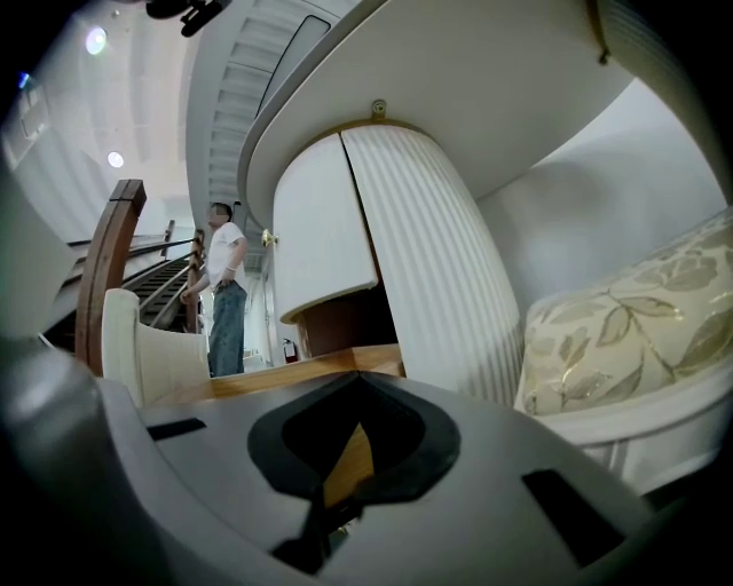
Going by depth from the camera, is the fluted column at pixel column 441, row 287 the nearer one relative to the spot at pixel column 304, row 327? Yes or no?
yes
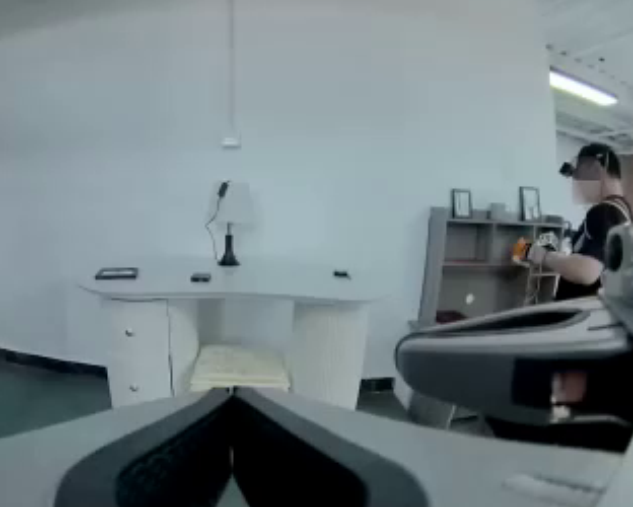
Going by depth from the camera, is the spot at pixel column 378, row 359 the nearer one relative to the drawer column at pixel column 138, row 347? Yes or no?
no
